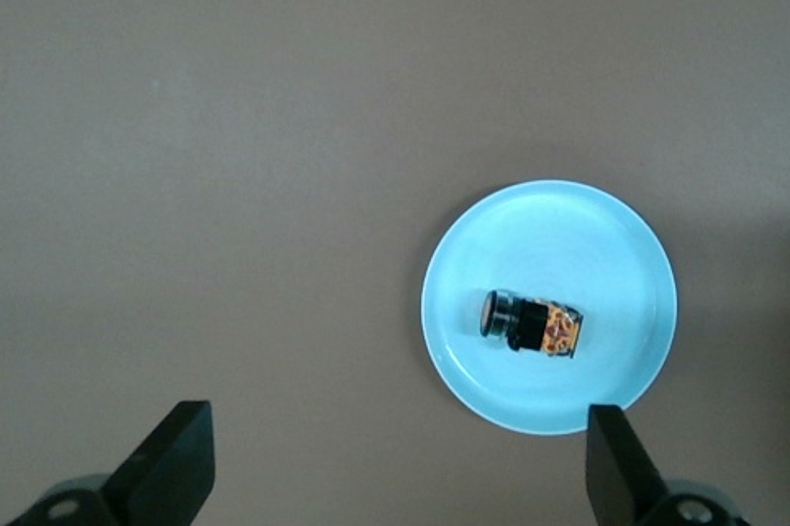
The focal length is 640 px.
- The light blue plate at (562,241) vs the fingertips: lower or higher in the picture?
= higher
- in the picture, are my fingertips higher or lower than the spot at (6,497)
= higher
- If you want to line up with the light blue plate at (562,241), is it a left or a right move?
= right
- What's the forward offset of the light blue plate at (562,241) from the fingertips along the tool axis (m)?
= 0.31
